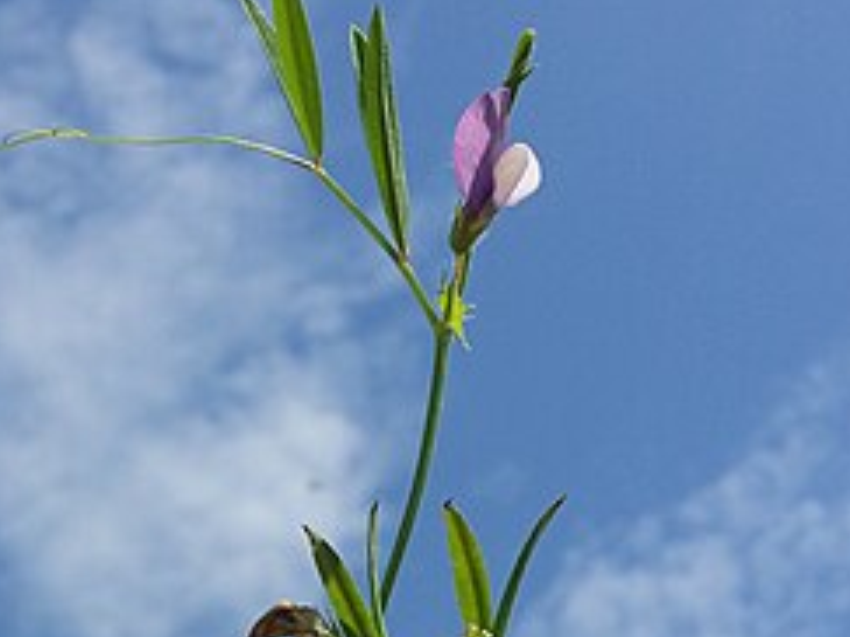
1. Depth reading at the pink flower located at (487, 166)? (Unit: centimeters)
35 cm
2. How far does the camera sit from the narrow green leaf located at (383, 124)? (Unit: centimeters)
36 cm
